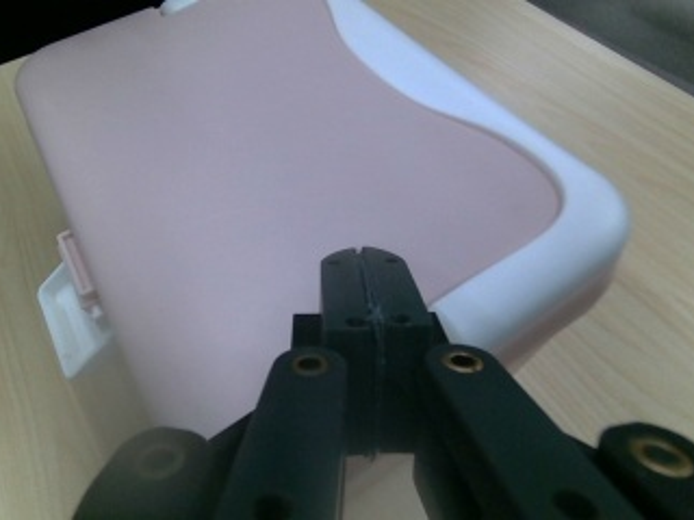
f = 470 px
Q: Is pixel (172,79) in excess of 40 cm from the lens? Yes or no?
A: no
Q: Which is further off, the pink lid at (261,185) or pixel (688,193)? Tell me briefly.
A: That's pixel (688,193).
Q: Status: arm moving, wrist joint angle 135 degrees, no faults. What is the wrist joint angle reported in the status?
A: 135 degrees
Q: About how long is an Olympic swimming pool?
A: 50 metres
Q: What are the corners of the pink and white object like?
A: Its corners are rounded.
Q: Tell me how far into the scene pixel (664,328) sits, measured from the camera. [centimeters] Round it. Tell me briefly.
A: 29 cm from the camera.
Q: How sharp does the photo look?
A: Slightly soft and hazy
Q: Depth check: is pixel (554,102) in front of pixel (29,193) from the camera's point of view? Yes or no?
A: no
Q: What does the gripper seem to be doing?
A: It seems to be positioned over a pink and white plastic case, perhaps about to handle it, but the exact task isn't clear.
